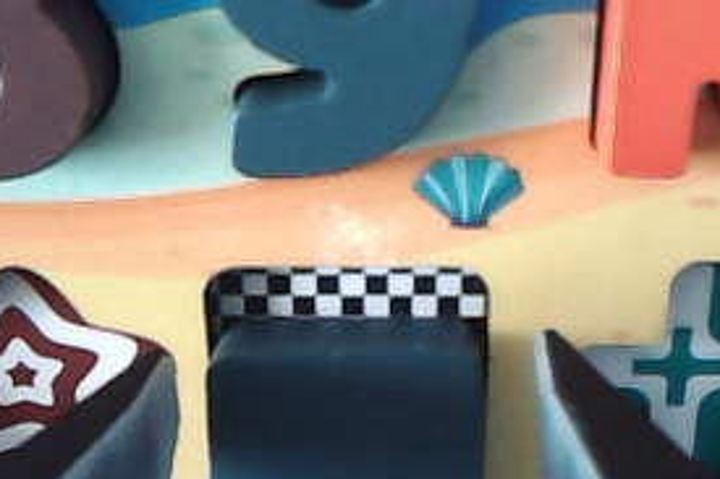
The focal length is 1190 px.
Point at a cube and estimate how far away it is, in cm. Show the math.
Pixel: (344, 459)
Edges: (210, 460), (483, 460)
Span in pixels = 483 − 210 = 273 px
Actual span ≈ 3.2 cm
Depth = focal length × actual span ÷ span in pixels = 1190 × 3.2 ÷ 273 = 13.9 cm
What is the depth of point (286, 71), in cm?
13.2
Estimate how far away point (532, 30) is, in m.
0.130
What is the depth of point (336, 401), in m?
0.137
